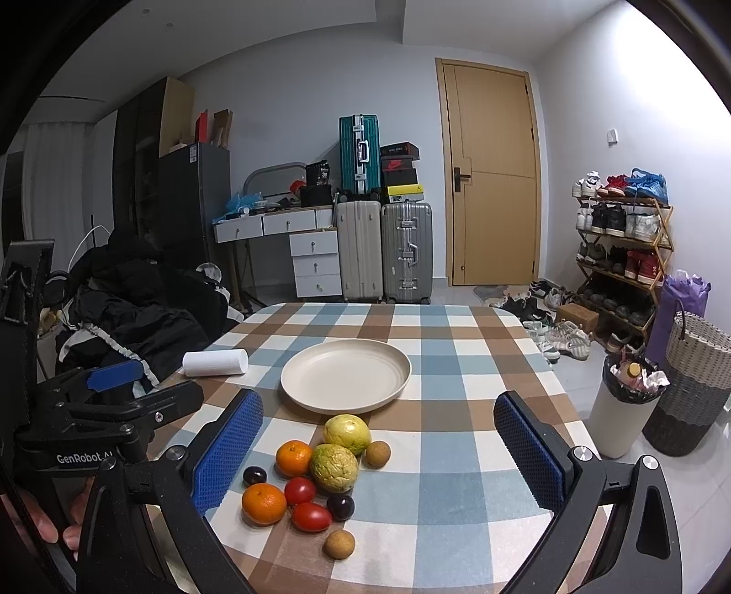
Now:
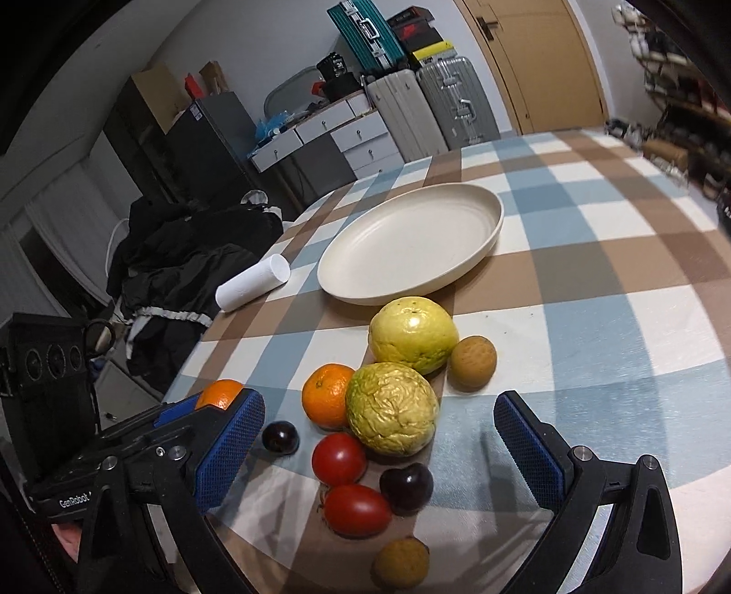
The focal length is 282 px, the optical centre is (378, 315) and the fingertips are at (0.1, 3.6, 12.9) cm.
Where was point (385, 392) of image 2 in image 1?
[337, 456]
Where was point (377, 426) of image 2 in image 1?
[332, 471]
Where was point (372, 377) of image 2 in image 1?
[330, 449]
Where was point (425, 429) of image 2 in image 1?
[353, 477]
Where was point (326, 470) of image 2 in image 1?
[294, 494]
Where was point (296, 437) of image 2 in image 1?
[266, 479]
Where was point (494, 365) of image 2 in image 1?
[388, 457]
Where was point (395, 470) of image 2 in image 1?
[335, 497]
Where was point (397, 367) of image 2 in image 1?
[342, 447]
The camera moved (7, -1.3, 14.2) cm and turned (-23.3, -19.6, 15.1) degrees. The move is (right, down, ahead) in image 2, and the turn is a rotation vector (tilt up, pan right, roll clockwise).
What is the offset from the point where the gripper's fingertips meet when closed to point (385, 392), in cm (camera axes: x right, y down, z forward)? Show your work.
Same point in image 1: (337, 456)
Lens distortion: large, but it mostly cancels out here
Corrected for the turn = (337, 456) rotated by (23.3, 19.6, -15.1) degrees = (455, 326)
Shift in x = 455 - 385 = 70 px
Pixels from centre = 455 - 378 = 77 px
Depth = (focal length * move right - pixels from centre * move ahead) / shift = (282 * 7 - 77 * 14.2) / 70 = (1974 - 1093.4) / 70 = 880.6 / 70 = 12.6 cm
Right of the camera = (x - centre x) * depth / focal length = (385 - 378) * 12.6 / 282 = 0.3 cm
Down from the camera = (y - centre y) * depth / focal length = (392 - 315) * 12.6 / 282 = 3.4 cm
From the fingertips = (right, down, depth) - fingertips = (0.3, 3.4, 12.6) - (0.1, 3.6, 12.9) = (0.2, -0.2, -0.3) cm
Would the fingertips close on that exact spot? yes
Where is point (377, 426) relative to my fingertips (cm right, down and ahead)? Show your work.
Same point in image 1: (332, 471)
Lens distortion: too large to triangulate
Depth by eye: about 12.4 cm
Right of the camera: about 0.0 cm
Down from the camera: about 5.2 cm
From the fingertips = (right, down, depth) - fingertips = (0.0, 5.2, 12.4) - (0.1, 3.6, 12.9) = (-0.1, 1.6, -0.5) cm
Would the fingertips close on that exact spot? maybe
